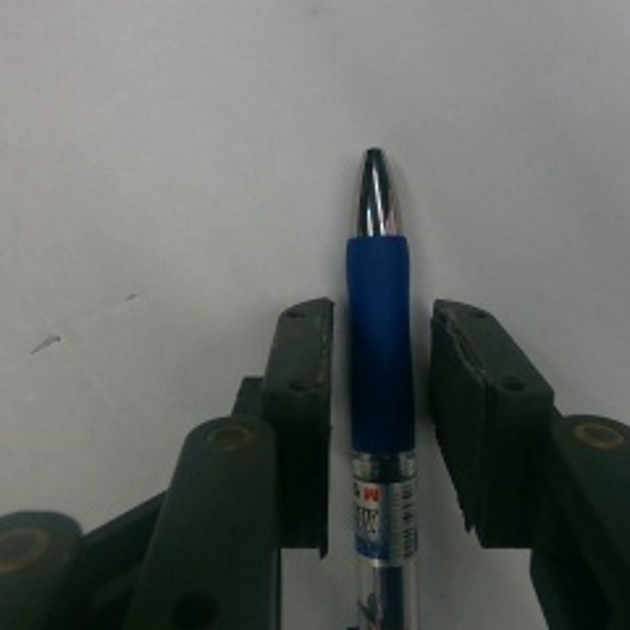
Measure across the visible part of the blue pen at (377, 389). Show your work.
Real size ≈ 1.0 cm
Endpoints: (353, 390), (411, 389)
Size in pixels = √((411 - 353)² + (390 - 389)²) = 58 px
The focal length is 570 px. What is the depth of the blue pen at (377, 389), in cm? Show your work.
Depth = focal length · real size / size in pixels = 570 · 1.0 / 58 = 9.8 cm
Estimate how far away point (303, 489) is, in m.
0.079
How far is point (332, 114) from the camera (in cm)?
12.7
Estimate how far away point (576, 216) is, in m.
0.129
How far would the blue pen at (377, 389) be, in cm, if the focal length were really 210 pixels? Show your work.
Depth = focal length · real size / size in pixels = 210 · 1.0 / 58 = 3.6 cm
